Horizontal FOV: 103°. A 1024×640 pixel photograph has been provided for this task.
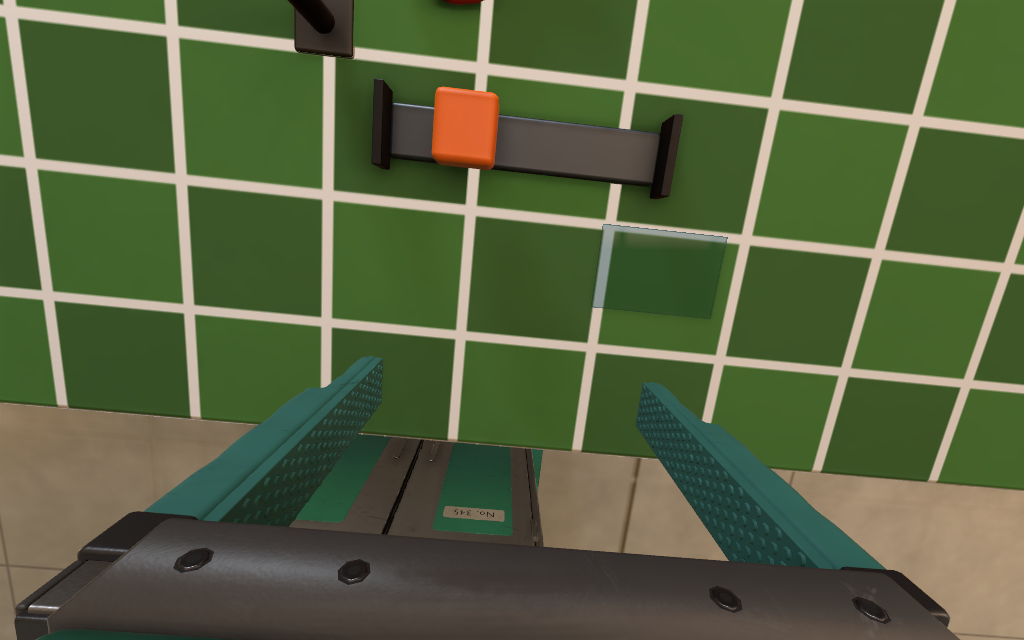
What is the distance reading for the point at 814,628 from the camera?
0.061 m

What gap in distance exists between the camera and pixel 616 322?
40.4 cm

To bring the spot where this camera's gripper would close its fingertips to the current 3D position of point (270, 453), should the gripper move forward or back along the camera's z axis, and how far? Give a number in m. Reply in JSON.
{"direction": "back", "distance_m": 0.095}

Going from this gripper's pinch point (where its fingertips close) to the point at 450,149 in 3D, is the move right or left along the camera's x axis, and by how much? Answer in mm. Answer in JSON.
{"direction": "left", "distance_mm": 48}

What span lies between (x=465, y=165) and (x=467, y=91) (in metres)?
0.053

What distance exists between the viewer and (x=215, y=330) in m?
0.399

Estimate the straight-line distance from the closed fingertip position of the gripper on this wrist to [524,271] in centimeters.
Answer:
20.5

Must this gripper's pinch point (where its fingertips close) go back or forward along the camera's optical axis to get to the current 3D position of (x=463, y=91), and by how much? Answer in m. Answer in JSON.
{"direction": "forward", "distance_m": 0.108}

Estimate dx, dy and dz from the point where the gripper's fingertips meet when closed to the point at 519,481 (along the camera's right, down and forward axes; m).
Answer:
(0.011, 0.212, 0.422)

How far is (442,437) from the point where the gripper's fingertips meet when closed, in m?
0.248

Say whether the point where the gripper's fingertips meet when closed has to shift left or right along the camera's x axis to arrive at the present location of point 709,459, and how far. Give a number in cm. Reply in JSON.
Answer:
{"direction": "right", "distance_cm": 6.6}

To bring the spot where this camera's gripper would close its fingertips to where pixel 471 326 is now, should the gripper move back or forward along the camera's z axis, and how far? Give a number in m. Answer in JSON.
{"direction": "forward", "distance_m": 0.197}

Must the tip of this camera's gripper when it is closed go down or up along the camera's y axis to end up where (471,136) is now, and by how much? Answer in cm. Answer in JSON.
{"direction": "up", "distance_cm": 18.0}

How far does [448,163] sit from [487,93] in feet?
0.198

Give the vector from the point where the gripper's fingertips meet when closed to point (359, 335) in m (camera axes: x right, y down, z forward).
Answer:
(-0.150, -0.021, 0.197)

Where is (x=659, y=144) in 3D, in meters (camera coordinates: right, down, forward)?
(0.131, -0.156, 0.364)

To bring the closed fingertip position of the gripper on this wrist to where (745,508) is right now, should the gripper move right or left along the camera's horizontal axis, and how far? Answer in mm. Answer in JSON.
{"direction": "right", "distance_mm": 66}

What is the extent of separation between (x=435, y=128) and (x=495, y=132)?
47 mm

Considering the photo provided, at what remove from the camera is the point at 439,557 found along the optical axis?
0.221 ft

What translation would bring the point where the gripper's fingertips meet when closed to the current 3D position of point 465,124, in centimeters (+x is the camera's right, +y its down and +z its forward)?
(-3.6, -18.8, 11.2)
